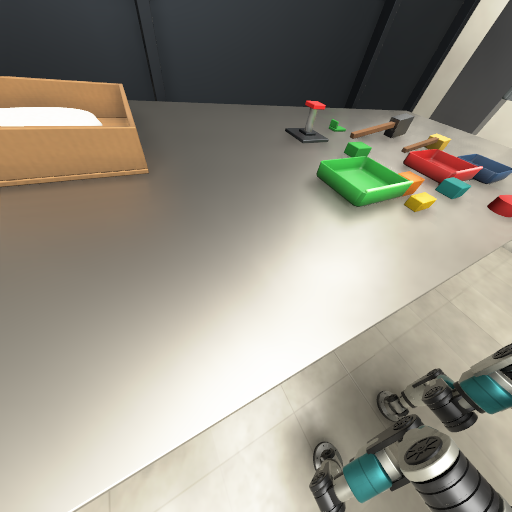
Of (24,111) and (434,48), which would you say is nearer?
(24,111)

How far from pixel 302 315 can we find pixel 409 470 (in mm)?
335

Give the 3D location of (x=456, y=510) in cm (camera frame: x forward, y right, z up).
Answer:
(25.1, 26.1, -33.2)

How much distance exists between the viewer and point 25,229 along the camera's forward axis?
0.714ft

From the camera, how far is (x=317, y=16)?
70.1 centimetres

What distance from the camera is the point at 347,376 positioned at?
2.783 feet

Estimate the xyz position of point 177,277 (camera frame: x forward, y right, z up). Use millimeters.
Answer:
(203, -83, -23)

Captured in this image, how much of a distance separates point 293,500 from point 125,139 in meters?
1.029

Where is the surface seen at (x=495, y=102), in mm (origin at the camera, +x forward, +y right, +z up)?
(1022, 1271, 815)

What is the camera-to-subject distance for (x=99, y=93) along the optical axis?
401mm

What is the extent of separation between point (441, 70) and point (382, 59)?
4.867 ft

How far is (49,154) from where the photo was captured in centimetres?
25.2

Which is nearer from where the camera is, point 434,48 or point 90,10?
point 90,10

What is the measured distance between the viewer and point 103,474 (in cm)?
11.2

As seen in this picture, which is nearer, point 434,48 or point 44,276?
point 44,276

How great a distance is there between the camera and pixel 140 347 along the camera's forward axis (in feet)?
0.514

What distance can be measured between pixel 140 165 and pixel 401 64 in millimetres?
1427

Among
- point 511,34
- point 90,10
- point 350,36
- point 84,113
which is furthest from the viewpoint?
point 511,34

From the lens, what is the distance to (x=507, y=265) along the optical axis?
1.514 meters

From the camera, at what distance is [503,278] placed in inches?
55.41

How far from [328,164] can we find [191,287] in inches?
14.25

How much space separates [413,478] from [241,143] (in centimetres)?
68.1

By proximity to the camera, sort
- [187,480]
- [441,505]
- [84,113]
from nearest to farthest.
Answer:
[441,505] < [84,113] < [187,480]
